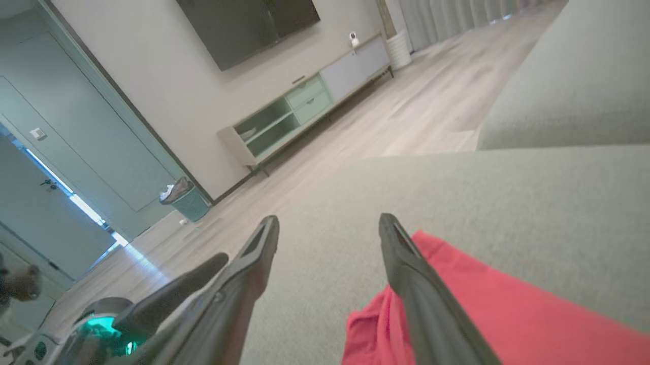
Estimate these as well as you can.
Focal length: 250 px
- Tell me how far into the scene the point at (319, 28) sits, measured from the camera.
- 8.7 feet
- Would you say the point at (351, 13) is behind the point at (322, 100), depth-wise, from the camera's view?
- yes
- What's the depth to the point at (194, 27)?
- 6.2 feet
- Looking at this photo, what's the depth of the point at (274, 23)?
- 7.4 feet
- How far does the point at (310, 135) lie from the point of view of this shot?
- 8.5 feet
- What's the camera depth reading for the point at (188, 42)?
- 6.4 feet
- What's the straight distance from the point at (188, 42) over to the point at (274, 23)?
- 2.6 feet
